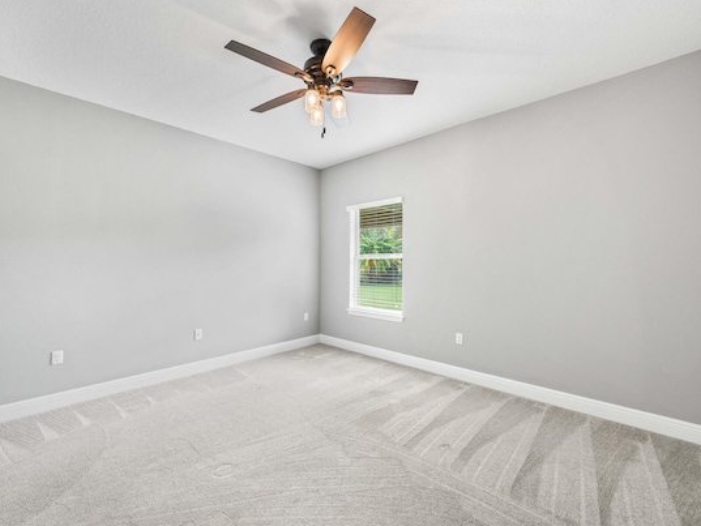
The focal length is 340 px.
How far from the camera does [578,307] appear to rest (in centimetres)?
300

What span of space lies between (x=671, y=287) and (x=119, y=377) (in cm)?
473

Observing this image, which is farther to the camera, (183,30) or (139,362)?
(139,362)

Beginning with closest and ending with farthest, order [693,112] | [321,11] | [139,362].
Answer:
1. [321,11]
2. [693,112]
3. [139,362]

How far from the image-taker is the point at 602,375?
9.40 feet

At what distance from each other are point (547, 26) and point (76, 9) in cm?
286

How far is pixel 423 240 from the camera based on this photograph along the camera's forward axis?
404cm

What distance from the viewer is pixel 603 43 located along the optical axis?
7.81 feet

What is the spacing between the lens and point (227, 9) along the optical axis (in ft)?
6.47

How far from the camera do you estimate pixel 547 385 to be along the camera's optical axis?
314 cm

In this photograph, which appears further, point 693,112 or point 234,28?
point 693,112

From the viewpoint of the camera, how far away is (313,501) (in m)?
1.80

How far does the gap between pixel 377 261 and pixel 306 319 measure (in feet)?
4.63

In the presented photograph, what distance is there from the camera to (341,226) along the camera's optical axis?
497 centimetres

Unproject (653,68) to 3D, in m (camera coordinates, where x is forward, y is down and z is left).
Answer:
(2.66, -1.46, -2.26)

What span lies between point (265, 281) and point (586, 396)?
3.60 meters

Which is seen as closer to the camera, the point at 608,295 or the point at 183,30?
the point at 183,30

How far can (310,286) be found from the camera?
514 centimetres

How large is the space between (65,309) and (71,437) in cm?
112

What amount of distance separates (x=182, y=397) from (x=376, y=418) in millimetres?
1831

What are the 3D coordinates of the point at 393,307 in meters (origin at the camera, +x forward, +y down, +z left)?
(4.46, 0.58, -0.55)

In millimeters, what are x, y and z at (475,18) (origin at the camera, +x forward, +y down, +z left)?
(2104, -1486, -755)

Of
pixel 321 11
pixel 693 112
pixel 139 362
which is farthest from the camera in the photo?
pixel 139 362
